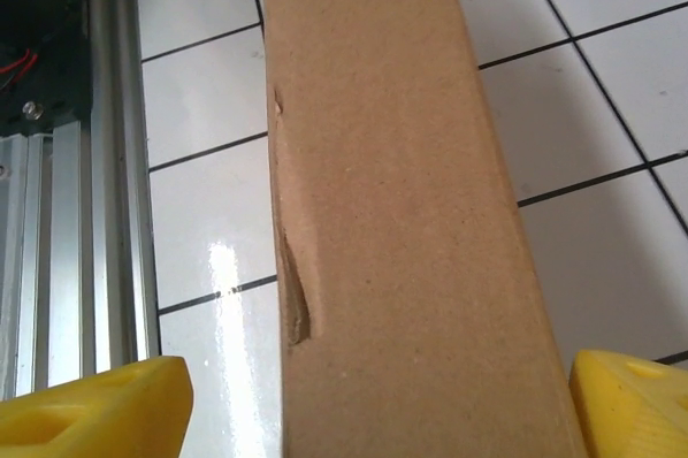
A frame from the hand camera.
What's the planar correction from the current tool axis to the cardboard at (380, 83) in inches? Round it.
0 inches right, then 2 inches up
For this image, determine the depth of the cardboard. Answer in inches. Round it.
about 5 inches
